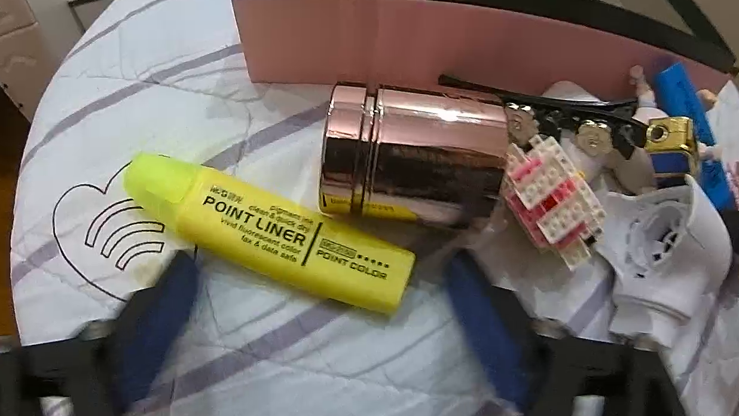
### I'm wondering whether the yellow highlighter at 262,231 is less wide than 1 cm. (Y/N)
N

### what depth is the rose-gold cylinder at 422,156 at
around 9.4 cm

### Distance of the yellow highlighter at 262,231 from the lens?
around 10.8 cm

